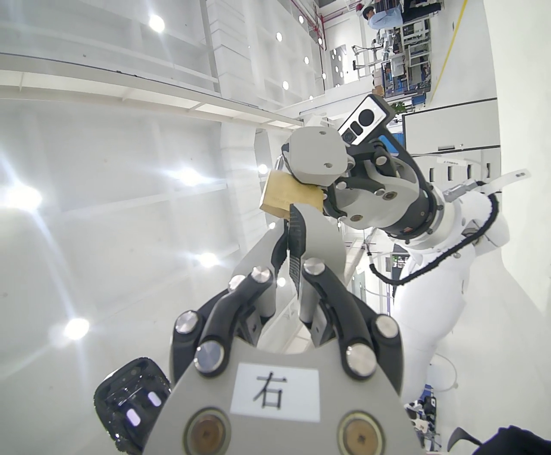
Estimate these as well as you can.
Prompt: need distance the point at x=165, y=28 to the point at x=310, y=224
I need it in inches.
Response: Just about 182.3 in.

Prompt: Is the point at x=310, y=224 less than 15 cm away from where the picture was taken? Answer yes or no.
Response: Yes.

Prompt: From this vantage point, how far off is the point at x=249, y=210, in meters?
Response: Looks like 4.208 m.

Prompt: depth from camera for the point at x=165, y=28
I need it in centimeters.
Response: Roughly 320.6 cm.

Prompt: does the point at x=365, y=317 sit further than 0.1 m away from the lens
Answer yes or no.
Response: No.

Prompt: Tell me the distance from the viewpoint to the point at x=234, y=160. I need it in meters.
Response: 3.958 m, roughly.

